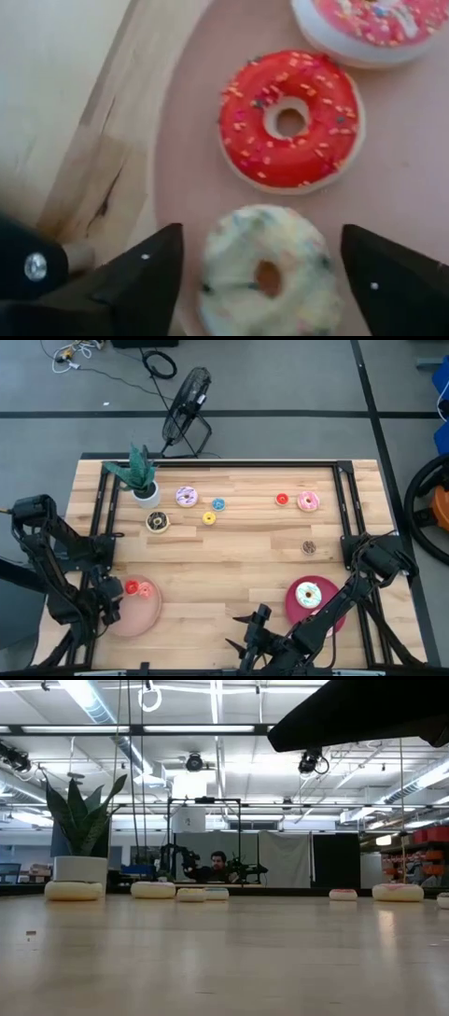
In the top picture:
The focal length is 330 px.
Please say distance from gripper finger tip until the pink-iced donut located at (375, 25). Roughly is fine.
~3 inches
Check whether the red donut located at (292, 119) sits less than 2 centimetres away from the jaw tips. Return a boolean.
False
